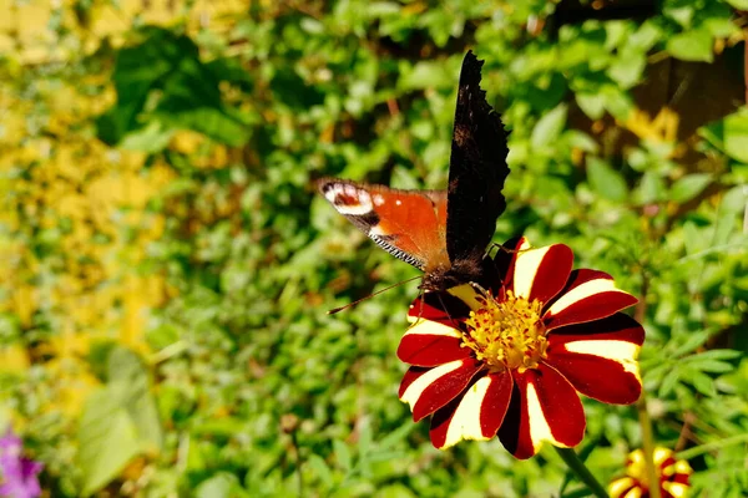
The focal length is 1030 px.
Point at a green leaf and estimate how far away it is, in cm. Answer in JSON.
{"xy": [117, 422], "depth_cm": 38.5}
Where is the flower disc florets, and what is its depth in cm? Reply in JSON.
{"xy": [506, 333], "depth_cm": 17.5}
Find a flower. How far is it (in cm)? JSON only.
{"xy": [520, 352], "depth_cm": 17.6}
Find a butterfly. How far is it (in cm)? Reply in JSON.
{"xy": [440, 213], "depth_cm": 20.6}
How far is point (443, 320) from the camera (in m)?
0.186
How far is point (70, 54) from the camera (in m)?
0.415
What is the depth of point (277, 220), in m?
0.340
